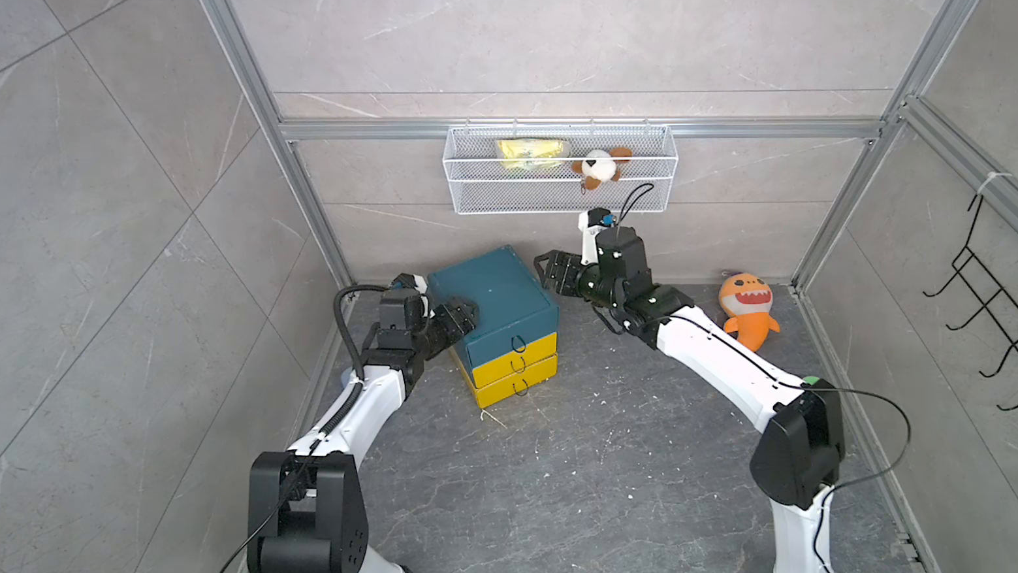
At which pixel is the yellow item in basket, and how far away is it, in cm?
(514, 154), 85.5 cm
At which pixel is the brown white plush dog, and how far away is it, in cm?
(597, 167), 87.3 cm
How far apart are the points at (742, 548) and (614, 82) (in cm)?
86.6
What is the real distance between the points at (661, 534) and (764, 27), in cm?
89.7
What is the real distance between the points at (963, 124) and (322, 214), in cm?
125.3
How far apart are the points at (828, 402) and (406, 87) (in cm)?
86.3
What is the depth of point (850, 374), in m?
1.109
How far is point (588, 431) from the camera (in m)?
0.966
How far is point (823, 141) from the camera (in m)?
0.979
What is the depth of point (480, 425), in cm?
98.0
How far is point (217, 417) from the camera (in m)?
0.799
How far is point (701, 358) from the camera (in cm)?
59.9
